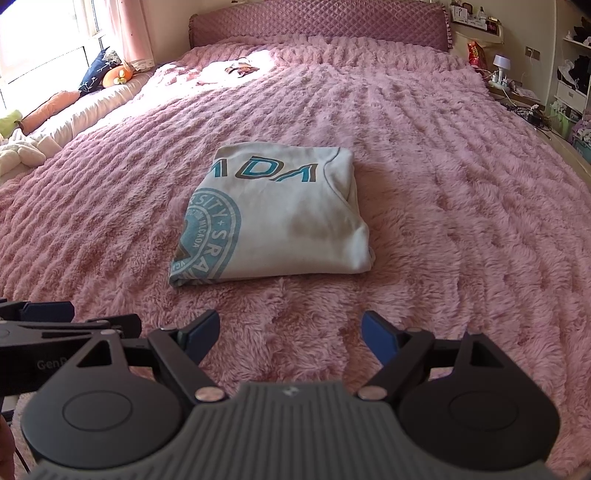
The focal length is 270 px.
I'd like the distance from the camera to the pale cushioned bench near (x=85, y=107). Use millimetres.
Roughly 1036 millimetres.

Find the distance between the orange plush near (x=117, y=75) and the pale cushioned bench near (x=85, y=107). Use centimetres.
Roughly 38.4 centimetres.

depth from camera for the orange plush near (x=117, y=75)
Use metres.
Roughly 1.230 metres.

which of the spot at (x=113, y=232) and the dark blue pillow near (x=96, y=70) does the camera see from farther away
The dark blue pillow near (x=96, y=70).

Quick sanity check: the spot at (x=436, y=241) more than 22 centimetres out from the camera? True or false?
True.

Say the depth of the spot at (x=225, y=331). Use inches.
Roughly 10.9 inches.

